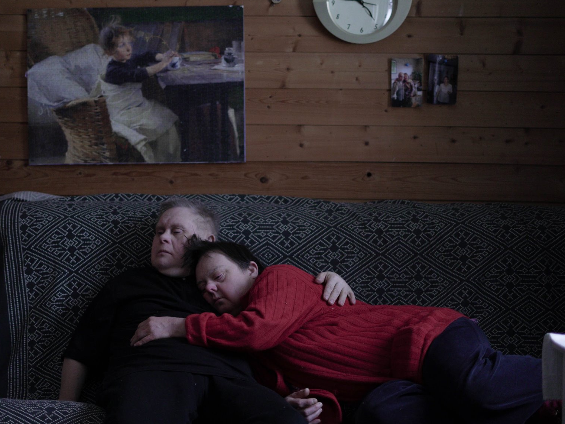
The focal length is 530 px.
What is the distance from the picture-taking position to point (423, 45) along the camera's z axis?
6.56 feet

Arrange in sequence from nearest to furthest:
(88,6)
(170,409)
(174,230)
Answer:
1. (170,409)
2. (174,230)
3. (88,6)

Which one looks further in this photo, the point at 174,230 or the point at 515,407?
the point at 174,230

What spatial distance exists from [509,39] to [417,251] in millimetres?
940

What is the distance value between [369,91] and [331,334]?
1.04m

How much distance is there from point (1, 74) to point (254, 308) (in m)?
1.42

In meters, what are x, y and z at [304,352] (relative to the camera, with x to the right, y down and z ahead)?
(0.05, 0.35, 1.31)

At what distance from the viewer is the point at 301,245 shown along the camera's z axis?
65.2 inches

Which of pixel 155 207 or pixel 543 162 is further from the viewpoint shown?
pixel 543 162

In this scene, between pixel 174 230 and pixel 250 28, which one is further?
pixel 250 28

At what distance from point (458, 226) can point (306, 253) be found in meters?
0.49

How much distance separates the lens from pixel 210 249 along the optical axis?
4.65 ft

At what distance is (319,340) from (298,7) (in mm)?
1267

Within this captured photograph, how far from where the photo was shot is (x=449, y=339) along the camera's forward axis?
1.24 meters

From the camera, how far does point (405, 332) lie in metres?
1.25

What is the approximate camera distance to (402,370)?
1222mm

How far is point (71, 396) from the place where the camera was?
1.38 m

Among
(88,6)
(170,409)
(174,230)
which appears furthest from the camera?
(88,6)

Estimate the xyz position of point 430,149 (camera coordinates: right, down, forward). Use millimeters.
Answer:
(557, -233, 2028)

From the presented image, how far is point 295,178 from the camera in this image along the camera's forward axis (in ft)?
6.65

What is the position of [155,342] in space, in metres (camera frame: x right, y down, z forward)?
(-0.31, 0.32, 1.27)

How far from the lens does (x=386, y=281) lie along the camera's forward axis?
64.4 inches

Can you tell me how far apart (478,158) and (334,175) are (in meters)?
0.54
